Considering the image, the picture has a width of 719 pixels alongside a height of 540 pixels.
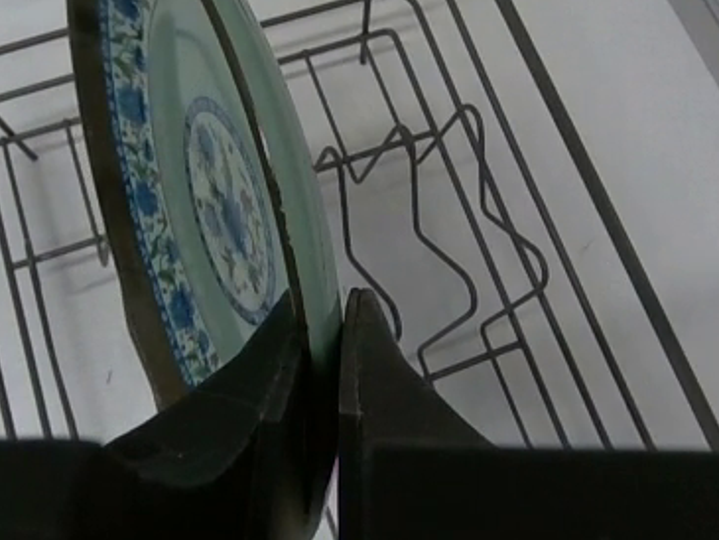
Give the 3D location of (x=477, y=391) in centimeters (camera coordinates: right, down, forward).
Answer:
(5.5, 5.6, 36.5)

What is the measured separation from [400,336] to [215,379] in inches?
10.76

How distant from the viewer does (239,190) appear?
18.9 centimetres

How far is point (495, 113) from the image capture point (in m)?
0.402

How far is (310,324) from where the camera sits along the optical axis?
0.119 m

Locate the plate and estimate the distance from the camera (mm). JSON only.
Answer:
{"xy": [196, 186], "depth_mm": 205}

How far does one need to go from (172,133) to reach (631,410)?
261 millimetres

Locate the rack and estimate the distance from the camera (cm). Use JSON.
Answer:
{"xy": [560, 205], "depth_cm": 39.2}

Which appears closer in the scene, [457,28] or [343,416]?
[343,416]

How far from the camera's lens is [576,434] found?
0.362 metres

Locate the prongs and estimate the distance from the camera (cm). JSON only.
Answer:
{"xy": [406, 215], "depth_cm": 38.5}

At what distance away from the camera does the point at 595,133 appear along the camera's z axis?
403mm

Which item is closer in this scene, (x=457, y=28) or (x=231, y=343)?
(x=231, y=343)

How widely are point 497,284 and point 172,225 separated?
0.202 metres

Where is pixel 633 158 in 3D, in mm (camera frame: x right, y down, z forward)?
(143, -58, 400)

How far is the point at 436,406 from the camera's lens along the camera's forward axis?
90 millimetres

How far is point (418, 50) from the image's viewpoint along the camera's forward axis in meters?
0.408

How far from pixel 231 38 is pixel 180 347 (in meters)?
0.119

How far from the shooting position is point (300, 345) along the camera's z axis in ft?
0.371

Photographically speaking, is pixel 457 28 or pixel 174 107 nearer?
pixel 174 107
